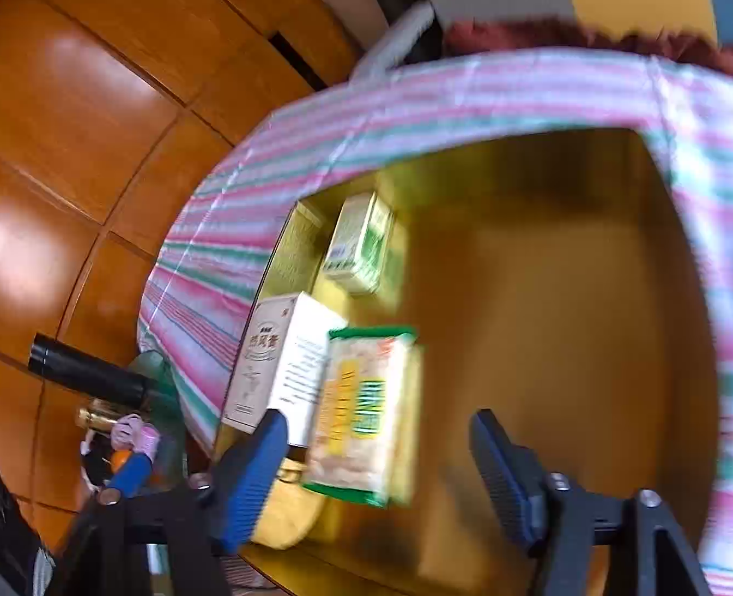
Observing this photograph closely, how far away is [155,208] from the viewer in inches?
28.13

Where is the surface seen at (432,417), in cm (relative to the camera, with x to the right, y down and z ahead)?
(3.7, 6.7, 17.7)

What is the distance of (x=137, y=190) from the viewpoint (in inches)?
26.20

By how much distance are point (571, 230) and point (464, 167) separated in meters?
0.086

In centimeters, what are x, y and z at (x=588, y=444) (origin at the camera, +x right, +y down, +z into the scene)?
(10.6, 6.8, 12.3)

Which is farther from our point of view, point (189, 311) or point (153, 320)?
point (153, 320)

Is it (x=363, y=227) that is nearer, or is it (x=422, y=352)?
(x=422, y=352)

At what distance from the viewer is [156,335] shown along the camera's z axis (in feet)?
1.521

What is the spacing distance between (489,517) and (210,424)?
26.4 centimetres

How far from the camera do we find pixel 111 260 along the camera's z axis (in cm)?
64.3

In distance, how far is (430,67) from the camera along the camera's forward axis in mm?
375

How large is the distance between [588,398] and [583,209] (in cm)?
12.0

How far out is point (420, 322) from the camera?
210 mm

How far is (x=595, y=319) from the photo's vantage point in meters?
0.147

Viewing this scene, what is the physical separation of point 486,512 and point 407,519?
0.045m

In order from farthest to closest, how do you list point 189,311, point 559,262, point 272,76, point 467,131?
point 272,76 → point 189,311 → point 467,131 → point 559,262

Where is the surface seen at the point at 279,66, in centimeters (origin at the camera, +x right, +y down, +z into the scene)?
(-29.3, -77.2, 89.2)

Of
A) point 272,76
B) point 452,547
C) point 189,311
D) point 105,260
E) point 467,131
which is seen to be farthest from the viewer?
point 272,76

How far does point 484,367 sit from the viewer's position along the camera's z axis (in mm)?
173

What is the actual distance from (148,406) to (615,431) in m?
0.557

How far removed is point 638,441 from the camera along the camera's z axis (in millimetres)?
108

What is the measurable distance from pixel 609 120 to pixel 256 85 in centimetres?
100.1

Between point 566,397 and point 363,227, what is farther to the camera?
point 363,227
